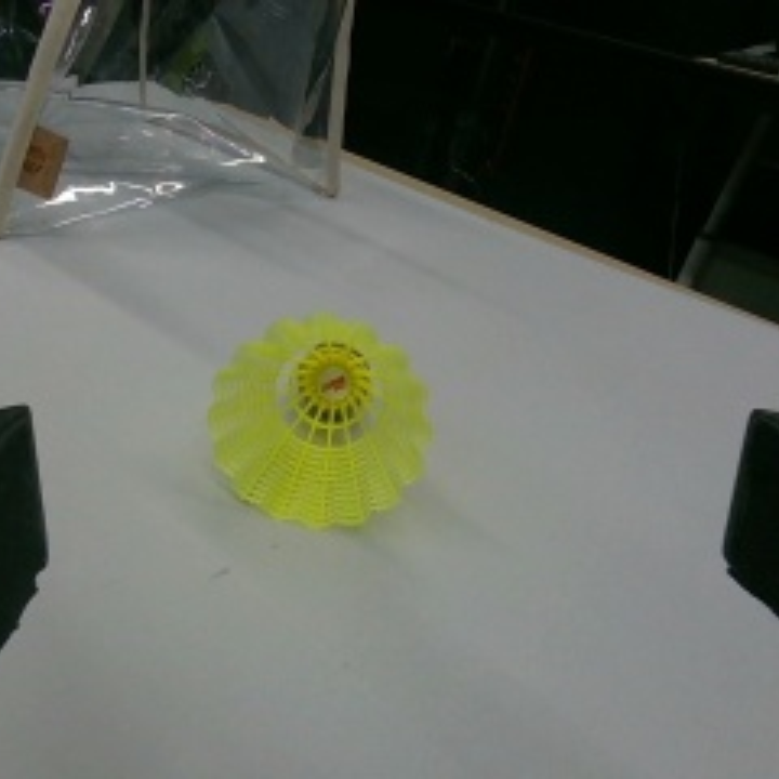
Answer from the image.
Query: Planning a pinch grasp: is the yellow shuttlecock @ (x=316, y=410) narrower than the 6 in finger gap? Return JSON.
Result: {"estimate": true}
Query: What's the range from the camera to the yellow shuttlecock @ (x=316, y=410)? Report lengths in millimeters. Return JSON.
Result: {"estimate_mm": 242}
